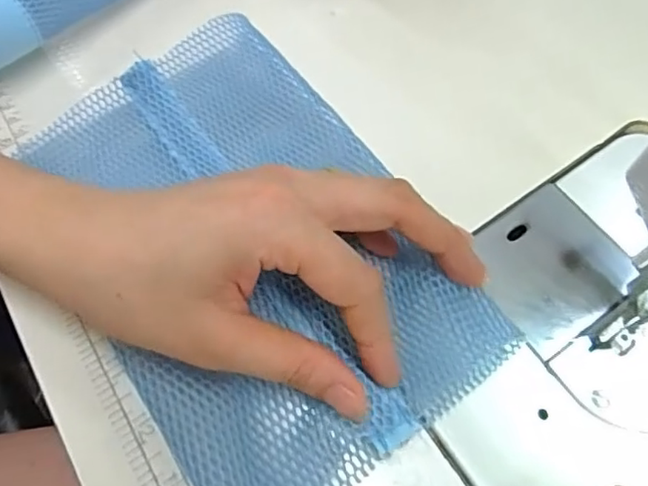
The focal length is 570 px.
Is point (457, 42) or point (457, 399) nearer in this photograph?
point (457, 399)

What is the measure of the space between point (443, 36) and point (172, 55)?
15.3 centimetres

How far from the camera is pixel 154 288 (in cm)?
19.2

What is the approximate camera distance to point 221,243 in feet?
0.617

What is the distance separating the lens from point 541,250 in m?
0.267

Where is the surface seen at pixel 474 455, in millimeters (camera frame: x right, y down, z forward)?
(55, 78, 236)

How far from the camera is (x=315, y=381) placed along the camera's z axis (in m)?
0.217

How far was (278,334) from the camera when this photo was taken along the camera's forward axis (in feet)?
0.701

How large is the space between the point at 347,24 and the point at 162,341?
0.678ft

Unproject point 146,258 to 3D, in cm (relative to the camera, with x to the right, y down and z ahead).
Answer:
(-6.0, 0.5, 19.0)

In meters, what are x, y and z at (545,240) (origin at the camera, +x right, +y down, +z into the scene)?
(0.098, -0.003, 0.269)

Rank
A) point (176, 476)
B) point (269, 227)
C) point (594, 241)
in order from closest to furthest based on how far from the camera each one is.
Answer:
point (269, 227) < point (176, 476) < point (594, 241)

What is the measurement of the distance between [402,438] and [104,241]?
130 millimetres

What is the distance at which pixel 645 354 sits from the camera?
253mm

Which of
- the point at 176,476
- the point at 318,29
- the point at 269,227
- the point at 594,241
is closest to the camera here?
the point at 269,227

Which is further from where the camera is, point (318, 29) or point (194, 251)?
point (318, 29)

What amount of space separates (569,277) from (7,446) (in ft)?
1.116

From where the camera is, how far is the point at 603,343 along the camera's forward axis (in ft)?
0.825

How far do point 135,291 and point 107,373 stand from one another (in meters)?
0.065

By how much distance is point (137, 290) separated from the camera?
192 millimetres

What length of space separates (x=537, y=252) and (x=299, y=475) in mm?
138

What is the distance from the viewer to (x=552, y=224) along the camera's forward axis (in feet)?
0.890

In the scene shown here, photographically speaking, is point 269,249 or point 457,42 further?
point 457,42
